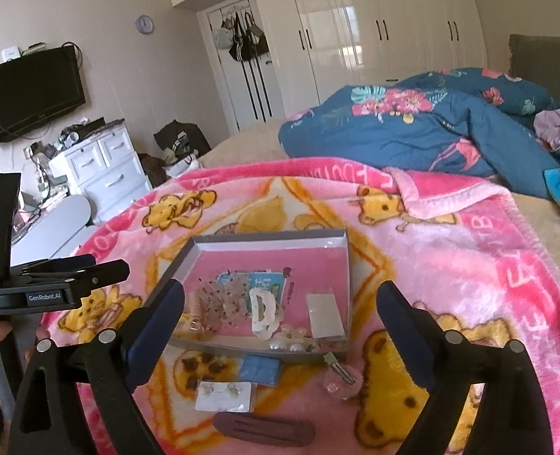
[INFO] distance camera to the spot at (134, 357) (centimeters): 6.7
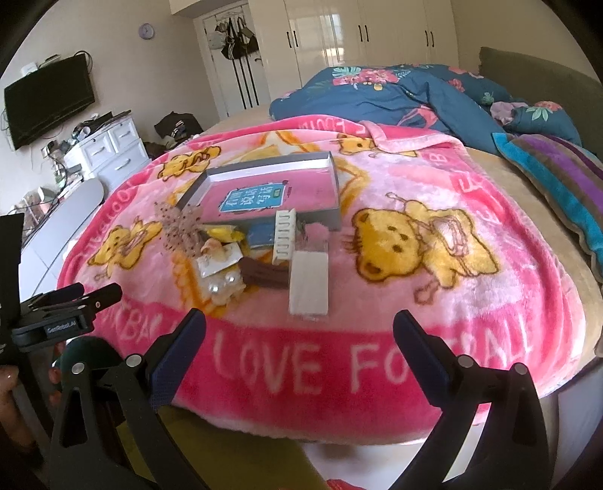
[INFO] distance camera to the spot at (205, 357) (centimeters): 21.8
